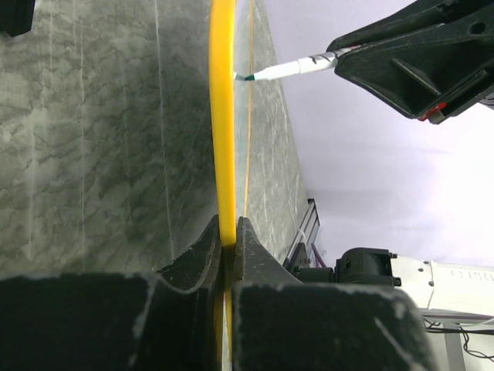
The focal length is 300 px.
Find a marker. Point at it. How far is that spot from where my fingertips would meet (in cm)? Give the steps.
Where the fingertips would meet: at (233, 223), depth: about 14.9 cm
Marker: at (319, 62), depth: about 19.0 cm
Forward = object depth - fingertip depth = 19.0 - 14.9 = 4.1 cm
Right of the fingertips: about 5.3 cm
Down from the fingertips: about -9.7 cm
Total distance = sqrt(forward^2 + right^2 + down^2) = sqrt(4.1^2 + 5.3^2 + (-9.7)^2) = 11.8 cm
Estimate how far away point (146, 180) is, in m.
0.225
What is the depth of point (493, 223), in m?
0.648
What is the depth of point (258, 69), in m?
0.502
